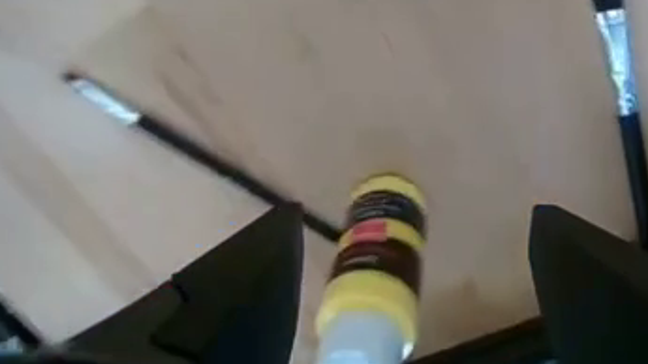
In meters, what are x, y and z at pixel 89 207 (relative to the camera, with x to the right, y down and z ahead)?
(-0.111, 0.011, 0.301)

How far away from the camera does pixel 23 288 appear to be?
0.34m

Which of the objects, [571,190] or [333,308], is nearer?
[333,308]

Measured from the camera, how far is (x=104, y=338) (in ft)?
0.21

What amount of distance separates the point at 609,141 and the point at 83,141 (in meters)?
0.23

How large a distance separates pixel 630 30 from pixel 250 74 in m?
0.14

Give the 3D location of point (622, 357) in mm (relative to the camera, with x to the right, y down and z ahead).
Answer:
(37, 22, 75)

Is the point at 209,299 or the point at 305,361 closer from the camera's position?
the point at 209,299

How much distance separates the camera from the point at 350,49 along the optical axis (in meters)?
0.23

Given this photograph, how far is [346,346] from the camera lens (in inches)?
7.52

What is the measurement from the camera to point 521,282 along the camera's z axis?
10.75 inches

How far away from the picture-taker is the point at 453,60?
0.23 m

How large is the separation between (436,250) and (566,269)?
0.18 metres

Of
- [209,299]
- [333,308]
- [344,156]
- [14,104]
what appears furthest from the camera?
[14,104]

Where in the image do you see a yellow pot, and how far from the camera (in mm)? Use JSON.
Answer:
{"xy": [372, 291], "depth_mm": 201}

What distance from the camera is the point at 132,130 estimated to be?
0.27 m

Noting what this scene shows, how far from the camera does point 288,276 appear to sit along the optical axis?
94 mm

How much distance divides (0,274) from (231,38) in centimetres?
19.7
